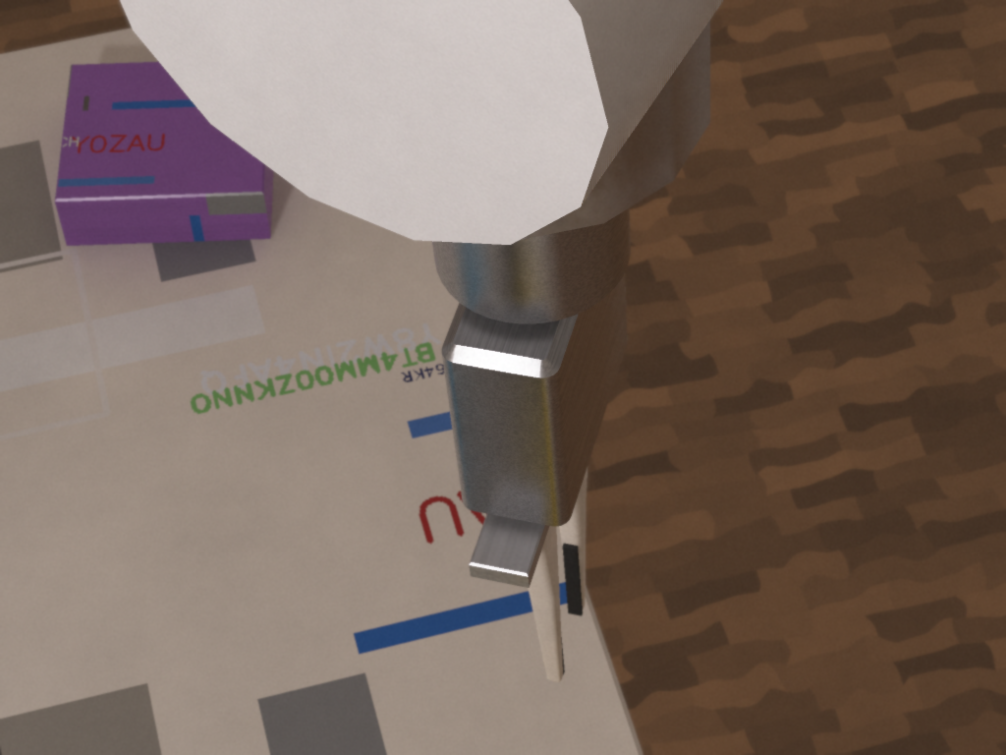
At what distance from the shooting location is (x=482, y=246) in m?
0.49

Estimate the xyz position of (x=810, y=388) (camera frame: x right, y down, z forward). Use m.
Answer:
(0.277, 0.010, 2.039)

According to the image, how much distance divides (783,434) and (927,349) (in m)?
0.17

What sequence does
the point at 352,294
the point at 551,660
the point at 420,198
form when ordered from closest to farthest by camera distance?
the point at 420,198 → the point at 551,660 → the point at 352,294

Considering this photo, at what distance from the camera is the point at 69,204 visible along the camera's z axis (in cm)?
91.1

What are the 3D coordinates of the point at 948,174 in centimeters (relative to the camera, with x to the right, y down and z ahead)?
(43.0, -19.6, 218.8)

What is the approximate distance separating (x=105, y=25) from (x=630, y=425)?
73.0cm

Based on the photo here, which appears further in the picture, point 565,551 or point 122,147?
point 122,147

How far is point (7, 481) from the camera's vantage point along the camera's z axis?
86.4cm

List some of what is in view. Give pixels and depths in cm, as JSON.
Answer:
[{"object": "box", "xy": [152, 164], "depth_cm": 91.9}]

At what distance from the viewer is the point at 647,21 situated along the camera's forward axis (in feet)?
1.28

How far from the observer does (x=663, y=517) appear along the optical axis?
196.0 centimetres

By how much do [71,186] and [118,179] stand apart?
1.9cm

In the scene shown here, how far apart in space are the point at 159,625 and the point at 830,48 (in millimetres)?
1592

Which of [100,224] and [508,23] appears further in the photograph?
[100,224]

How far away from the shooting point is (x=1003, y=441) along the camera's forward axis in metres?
2.00

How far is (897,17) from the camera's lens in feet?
7.60

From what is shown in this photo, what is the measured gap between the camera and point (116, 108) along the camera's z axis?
938mm
